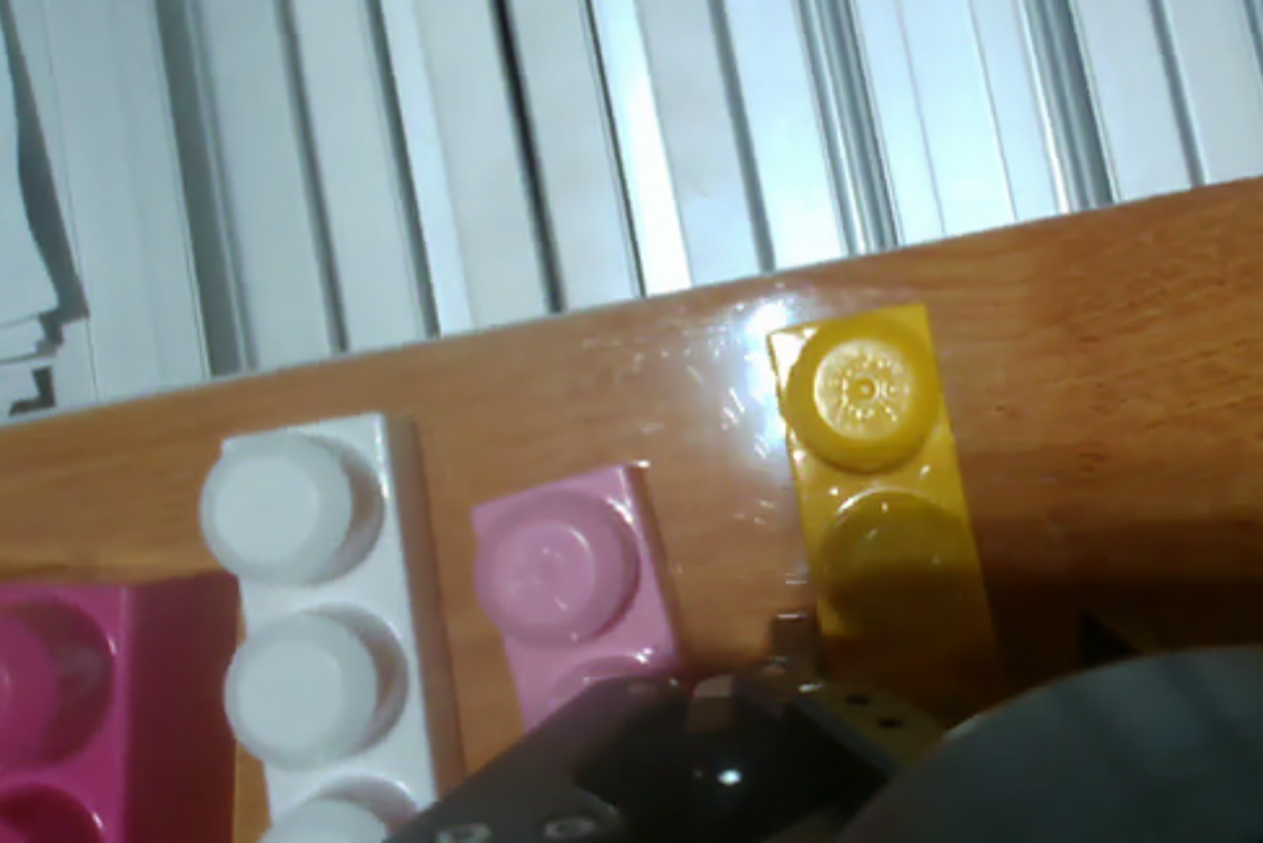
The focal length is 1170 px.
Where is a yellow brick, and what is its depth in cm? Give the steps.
Position in the image: (864, 405)
Opposite edges: (804, 529), (962, 498)
Size in the image = √((962 − 804)² + (529 − 498)²) = 161 px
Real size ≈ 3.0 cm
Distance = focal length × real size / size in the image = 1170 × 3.0 / 161 = 21.8 cm
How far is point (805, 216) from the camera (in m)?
0.245
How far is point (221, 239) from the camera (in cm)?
25.0
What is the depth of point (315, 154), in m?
0.250
